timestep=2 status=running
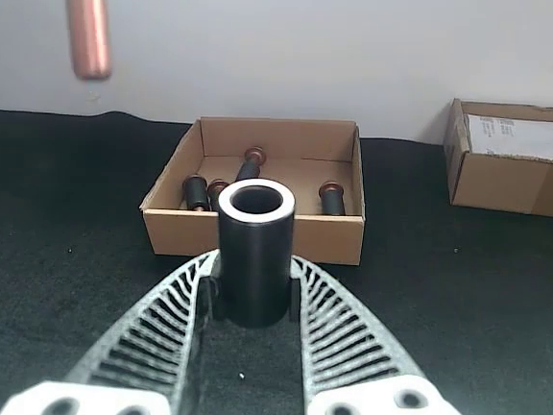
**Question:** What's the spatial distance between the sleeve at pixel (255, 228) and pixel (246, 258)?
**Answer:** 1.0 centimetres

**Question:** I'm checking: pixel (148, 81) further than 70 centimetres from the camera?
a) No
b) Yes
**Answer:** a

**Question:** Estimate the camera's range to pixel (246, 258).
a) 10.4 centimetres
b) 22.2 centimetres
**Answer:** a

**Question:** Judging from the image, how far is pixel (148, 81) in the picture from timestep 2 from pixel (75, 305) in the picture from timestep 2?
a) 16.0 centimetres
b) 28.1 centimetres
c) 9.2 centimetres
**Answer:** b

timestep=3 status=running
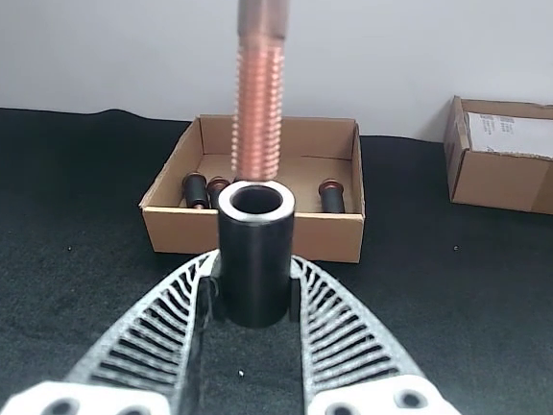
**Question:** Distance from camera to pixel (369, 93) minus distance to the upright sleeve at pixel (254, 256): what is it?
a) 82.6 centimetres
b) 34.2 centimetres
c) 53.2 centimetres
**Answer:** b

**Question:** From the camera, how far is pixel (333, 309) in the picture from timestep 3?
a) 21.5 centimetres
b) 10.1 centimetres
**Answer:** b

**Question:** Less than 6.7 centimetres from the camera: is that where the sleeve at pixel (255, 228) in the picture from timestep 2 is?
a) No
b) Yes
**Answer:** a

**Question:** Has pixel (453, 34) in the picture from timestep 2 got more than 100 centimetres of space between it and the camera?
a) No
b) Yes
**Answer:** a

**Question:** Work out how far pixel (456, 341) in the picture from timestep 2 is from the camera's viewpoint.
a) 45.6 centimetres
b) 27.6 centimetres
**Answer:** b

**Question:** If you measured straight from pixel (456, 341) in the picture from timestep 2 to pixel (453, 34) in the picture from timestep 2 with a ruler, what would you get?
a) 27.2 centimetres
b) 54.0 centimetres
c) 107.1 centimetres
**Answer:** a

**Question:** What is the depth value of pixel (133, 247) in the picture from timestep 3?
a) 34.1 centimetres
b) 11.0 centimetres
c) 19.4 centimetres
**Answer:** a

